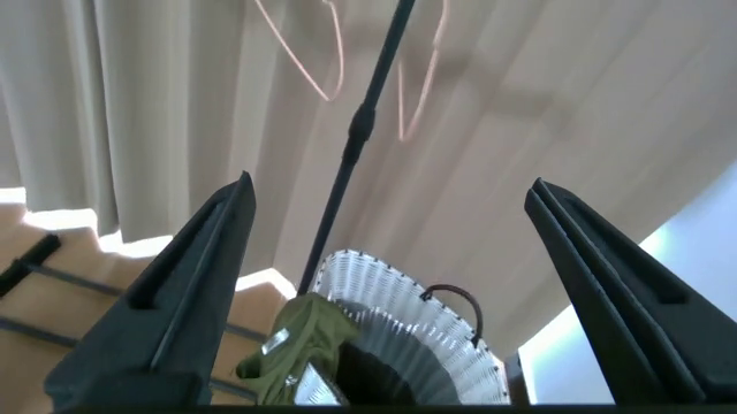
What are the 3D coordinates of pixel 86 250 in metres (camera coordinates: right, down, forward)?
(-0.783, 0.112, 1.038)

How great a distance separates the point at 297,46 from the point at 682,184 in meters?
0.90

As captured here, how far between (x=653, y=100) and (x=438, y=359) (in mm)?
699

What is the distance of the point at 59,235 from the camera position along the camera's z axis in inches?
41.06

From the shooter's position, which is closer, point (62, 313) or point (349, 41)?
point (349, 41)

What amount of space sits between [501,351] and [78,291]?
1.28 metres

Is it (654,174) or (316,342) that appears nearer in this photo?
(316,342)

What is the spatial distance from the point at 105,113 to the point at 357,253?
2.167 feet

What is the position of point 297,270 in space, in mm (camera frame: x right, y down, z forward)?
(-215, 189, 1165)

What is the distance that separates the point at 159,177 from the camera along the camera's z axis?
0.95 m

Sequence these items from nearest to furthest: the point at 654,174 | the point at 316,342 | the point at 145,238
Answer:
the point at 316,342 < the point at 654,174 < the point at 145,238

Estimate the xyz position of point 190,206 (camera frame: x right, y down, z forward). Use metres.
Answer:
(-0.475, -0.009, 1.008)

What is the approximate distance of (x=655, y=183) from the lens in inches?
33.95

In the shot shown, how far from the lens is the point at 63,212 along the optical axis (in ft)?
3.45

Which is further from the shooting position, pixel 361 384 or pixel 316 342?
pixel 361 384

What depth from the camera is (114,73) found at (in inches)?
30.01

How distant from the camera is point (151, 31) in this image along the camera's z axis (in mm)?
715

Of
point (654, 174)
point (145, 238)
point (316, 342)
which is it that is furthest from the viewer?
point (145, 238)

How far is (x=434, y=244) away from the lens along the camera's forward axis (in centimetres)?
106.9

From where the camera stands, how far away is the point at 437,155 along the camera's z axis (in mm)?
876

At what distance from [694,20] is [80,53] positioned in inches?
46.39

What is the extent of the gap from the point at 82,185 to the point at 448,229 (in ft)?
3.24

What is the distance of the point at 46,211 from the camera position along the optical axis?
3.445 feet
